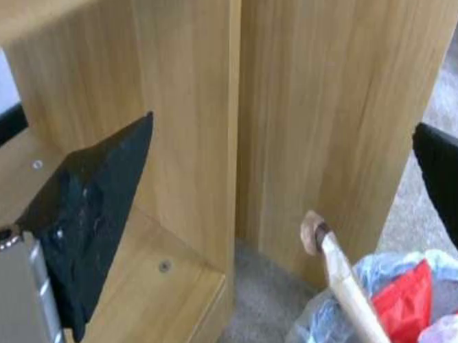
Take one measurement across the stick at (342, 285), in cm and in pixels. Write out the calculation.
True size ≈ 1.7 cm
Edge pixels: (331, 291), (355, 279)
Size in pixels = √((355 - 331)² + (291 - 279)²) = 27 px
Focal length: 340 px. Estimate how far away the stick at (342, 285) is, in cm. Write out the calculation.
Depth = focal length · true size / size in pixels = 340 · 1.7 / 27 = 21.4 cm
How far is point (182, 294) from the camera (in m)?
0.40
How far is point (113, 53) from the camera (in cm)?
35.6
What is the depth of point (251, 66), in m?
0.39
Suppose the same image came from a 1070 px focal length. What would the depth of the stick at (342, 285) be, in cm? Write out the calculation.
Depth = focal length · true size / size in pixels = 1070 · 1.7 / 27 = 67.4 cm
